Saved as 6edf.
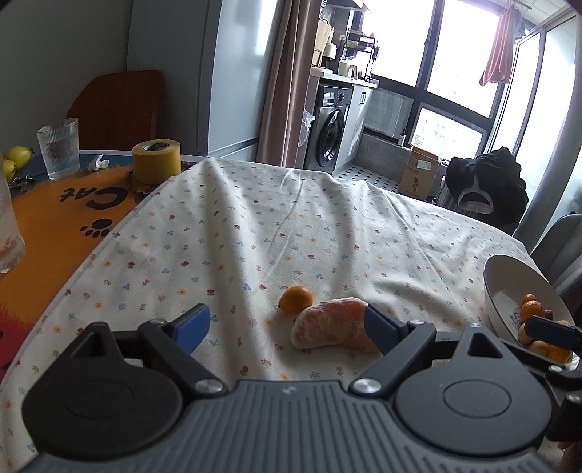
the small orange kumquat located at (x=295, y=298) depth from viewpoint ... 0.22 metres
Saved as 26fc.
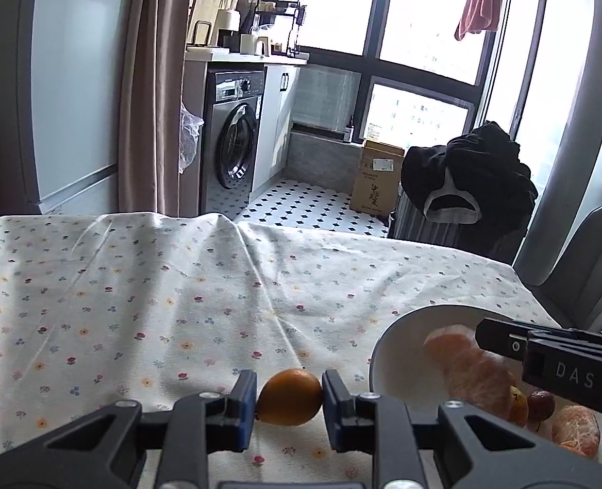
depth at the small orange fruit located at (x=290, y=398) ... 0.13 metres
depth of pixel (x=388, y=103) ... 2.59 metres
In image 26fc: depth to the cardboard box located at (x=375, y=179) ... 2.41 metres
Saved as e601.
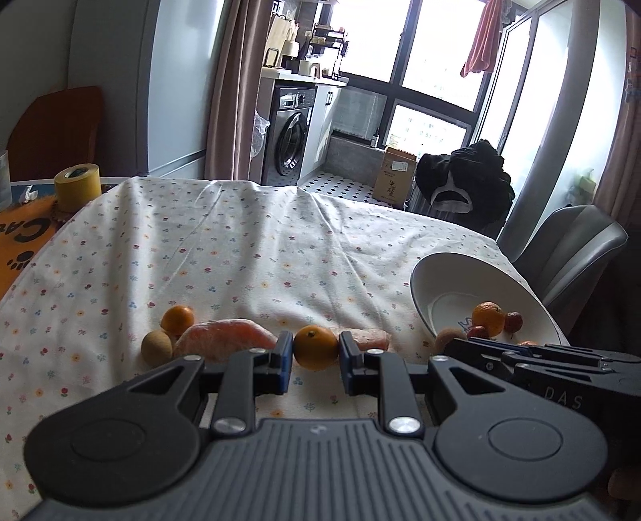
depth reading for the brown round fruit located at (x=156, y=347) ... 0.19 metres
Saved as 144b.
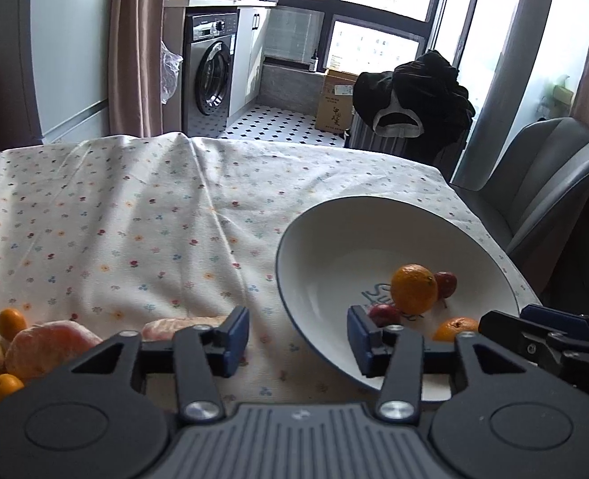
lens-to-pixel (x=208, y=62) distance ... 1.52 metres
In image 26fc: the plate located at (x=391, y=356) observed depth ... 0.25 metres
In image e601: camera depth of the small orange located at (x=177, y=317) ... 0.22 metres
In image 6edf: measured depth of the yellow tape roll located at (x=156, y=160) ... 0.36 metres
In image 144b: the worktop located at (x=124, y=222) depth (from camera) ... 0.29 metres
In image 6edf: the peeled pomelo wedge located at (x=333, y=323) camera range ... 0.21 metres
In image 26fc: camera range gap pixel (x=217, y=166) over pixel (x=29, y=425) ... 1.52 metres
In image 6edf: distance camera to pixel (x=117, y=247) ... 0.24 metres
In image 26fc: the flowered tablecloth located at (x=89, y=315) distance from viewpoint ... 0.27 metres
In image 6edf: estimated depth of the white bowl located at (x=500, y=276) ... 0.29 metres
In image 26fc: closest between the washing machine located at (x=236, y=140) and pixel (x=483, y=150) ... Pixel (x=483, y=150)
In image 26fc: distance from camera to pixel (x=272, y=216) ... 2.21 metres
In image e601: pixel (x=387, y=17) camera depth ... 1.95 metres
